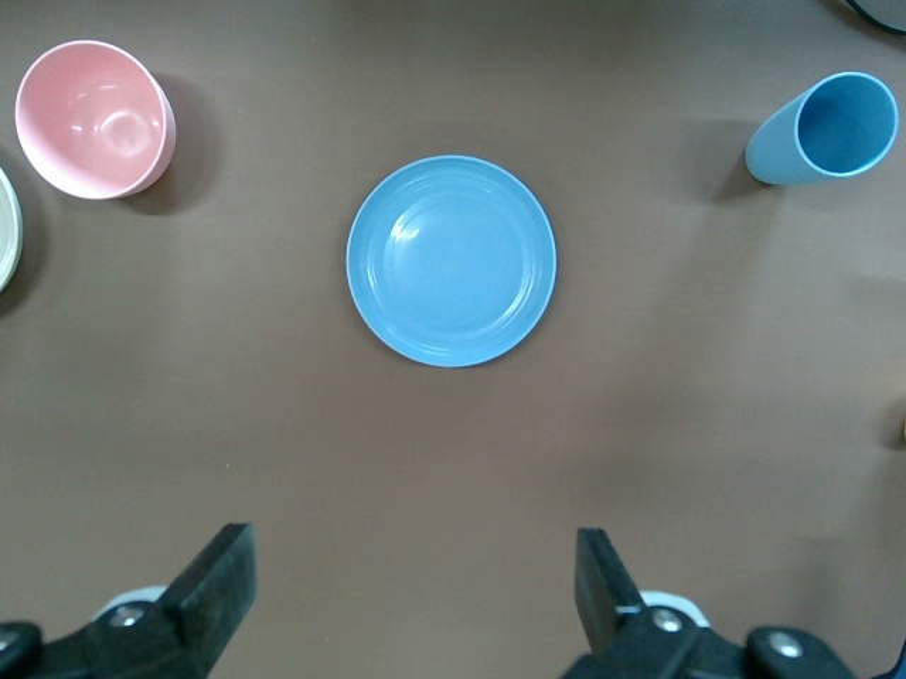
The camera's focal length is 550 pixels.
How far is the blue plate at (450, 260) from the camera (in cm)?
52.9
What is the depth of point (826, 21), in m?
0.513
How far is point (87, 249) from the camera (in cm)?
55.0
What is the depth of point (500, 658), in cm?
59.0
